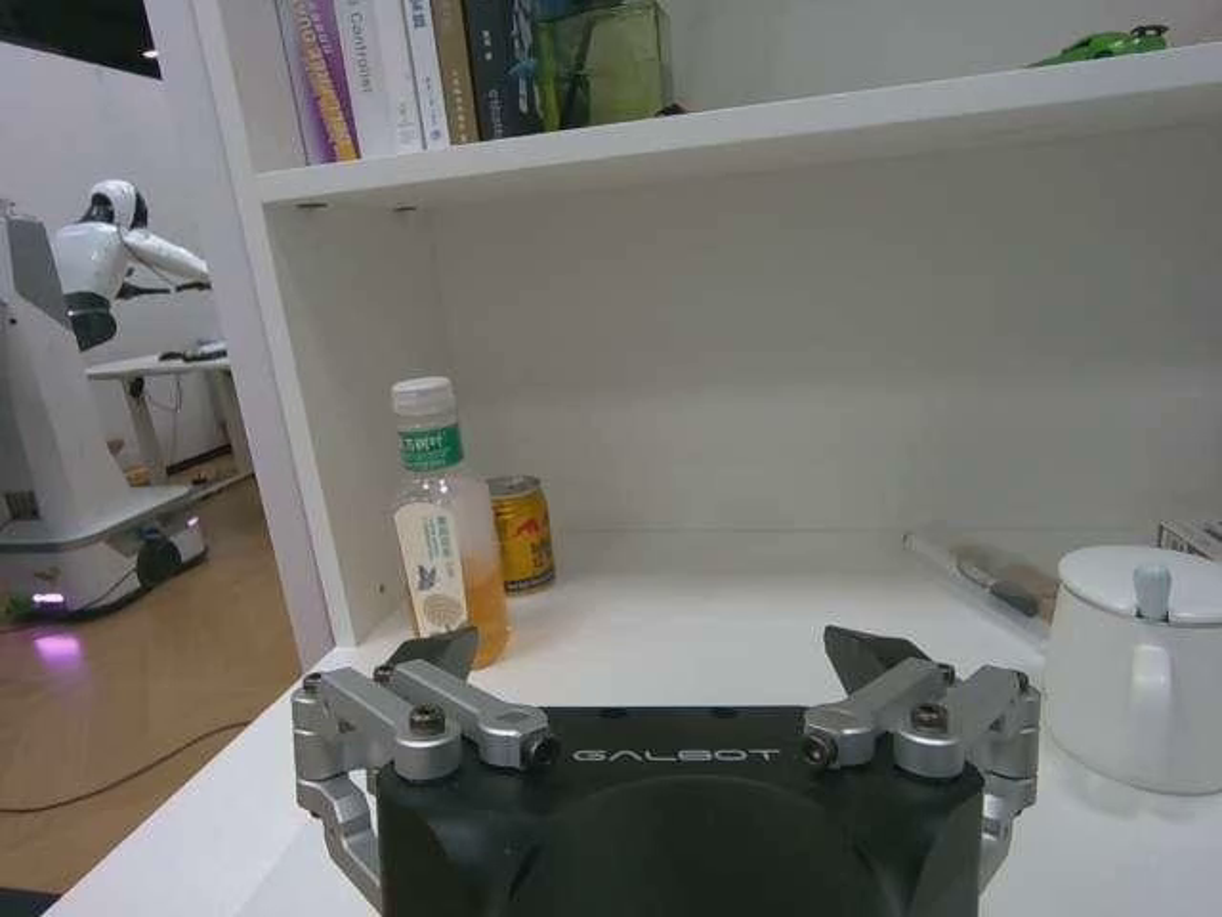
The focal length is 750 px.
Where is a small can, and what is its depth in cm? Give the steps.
Pixel: (518, 533)
Edge pixels: (515, 476), (533, 589)
Size in the image = √((533 − 515)² + (589 − 476)²) = 114 px
True size ≈ 9.6 cm
Depth = focal length × true size / size in the image = 750 × 9.6 / 114 = 63.2 cm
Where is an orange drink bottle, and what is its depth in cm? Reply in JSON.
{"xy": [438, 526], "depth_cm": 49.6}
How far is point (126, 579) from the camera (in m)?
2.518
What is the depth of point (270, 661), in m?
2.082
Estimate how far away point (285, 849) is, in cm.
37.7
